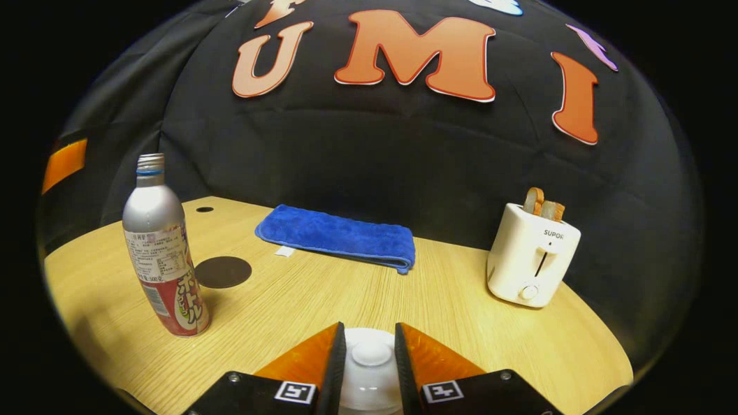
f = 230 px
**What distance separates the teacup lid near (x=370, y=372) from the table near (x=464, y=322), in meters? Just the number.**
0.208

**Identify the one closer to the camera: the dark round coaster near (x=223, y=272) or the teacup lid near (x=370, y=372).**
teacup lid

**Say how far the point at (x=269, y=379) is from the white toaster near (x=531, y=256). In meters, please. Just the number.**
0.350

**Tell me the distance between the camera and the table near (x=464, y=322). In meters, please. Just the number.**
0.245

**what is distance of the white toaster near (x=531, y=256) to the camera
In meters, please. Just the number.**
0.261

